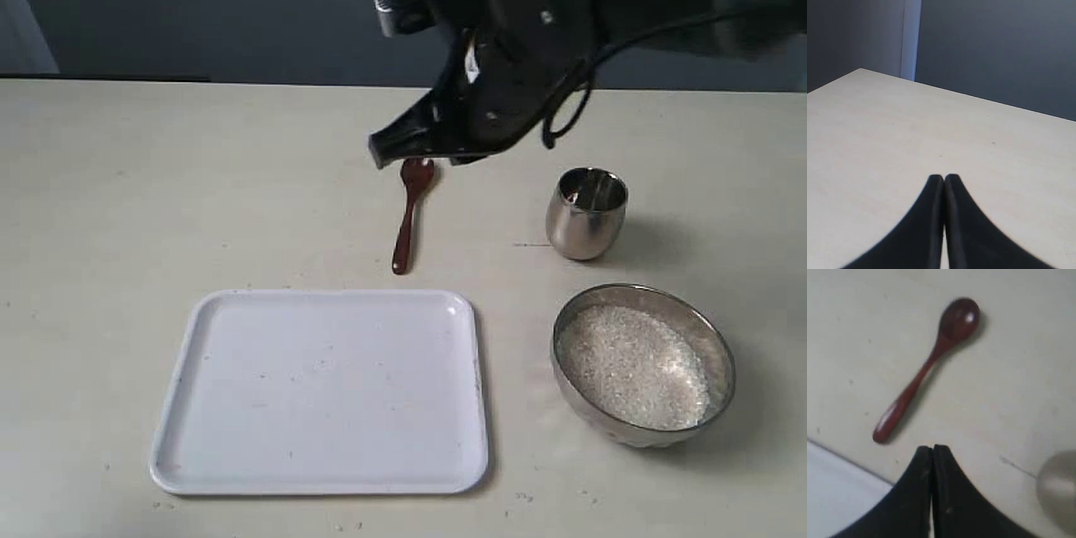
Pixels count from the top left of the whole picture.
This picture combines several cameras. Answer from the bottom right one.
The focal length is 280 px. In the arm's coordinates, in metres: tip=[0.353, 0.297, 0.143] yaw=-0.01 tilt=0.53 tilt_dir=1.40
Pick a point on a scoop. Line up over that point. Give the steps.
Scoop: at (924, 372)
Where the gripper would land: (915, 450)
Error right in the picture: about 0.008 m
Error up in the picture: about 0.080 m
Picture right, in the arm's axes = (cos(yaw), sin(yaw)) = (cos(-0.01), sin(-0.01)) = (1.000, -0.010)
Picture up, in the arm's axes = (-sin(yaw), cos(yaw)) = (0.010, 1.000)
Move = error right * picture right + error up * picture up = 0.008 * (1.000, -0.010) + 0.080 * (0.010, 1.000) = (0.009, 0.080) m
New position = tip + move = (0.353, 0.297) + (0.009, 0.080) = (0.362, 0.377) m
Distance to move = sqrt(0.009^2 + 0.080^2) = 0.081 m
Lined up before moving (within 0.02 m)? 0.081 >= 0.02, so no
